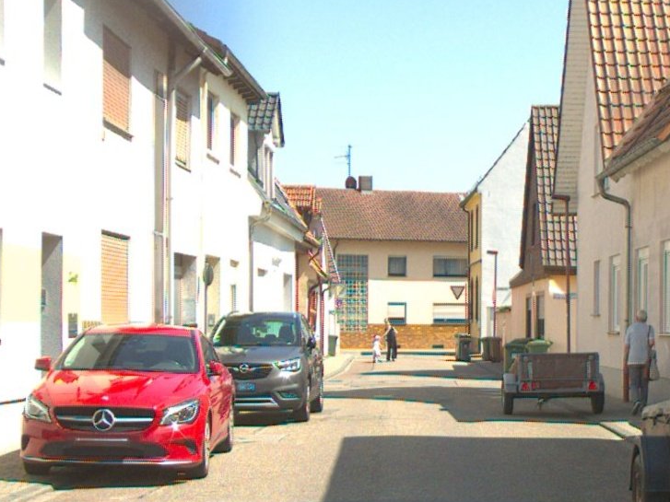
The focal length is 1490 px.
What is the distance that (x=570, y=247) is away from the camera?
3502 cm

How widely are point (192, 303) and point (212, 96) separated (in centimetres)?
471

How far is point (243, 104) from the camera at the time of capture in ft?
117

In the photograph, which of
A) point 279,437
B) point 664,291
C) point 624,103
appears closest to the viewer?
point 279,437

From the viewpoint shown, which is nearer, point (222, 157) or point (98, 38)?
point (98, 38)

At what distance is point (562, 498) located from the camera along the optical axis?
12.7 meters

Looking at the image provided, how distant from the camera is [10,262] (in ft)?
55.4

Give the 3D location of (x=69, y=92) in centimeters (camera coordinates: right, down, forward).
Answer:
(-339, -193, 1938)

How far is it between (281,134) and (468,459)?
24.6 meters

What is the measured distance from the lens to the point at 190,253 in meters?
28.6

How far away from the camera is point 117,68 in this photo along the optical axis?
22988 millimetres

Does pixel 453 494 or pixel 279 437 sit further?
pixel 279 437

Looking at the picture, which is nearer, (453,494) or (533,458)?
(453,494)

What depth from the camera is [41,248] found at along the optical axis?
18024 millimetres

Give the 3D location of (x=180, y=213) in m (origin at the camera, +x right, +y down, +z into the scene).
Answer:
(-2.86, -0.66, 27.81)

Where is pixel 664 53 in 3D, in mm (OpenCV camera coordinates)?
(6461, -3688, 29073)

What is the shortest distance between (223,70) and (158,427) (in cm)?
1566

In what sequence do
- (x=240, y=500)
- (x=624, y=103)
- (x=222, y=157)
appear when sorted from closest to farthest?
1. (x=240, y=500)
2. (x=624, y=103)
3. (x=222, y=157)

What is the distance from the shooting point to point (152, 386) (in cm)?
1430

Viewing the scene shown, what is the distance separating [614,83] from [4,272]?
15.2m

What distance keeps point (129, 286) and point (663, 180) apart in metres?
8.86

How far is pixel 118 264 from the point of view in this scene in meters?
22.9

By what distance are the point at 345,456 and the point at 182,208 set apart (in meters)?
12.3
